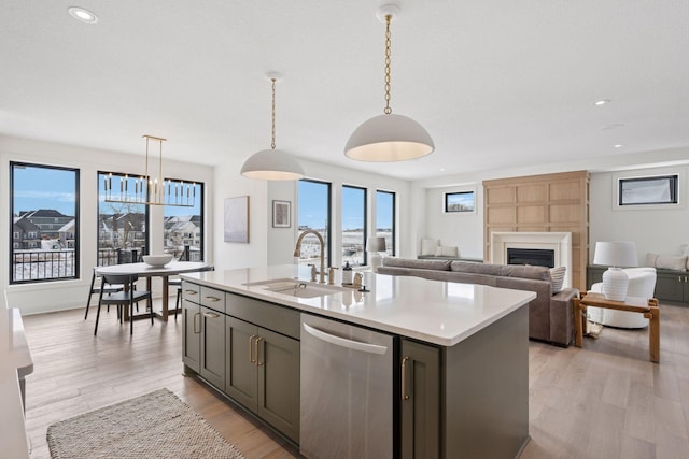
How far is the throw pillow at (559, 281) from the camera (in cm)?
389.8
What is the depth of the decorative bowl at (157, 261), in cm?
459.0
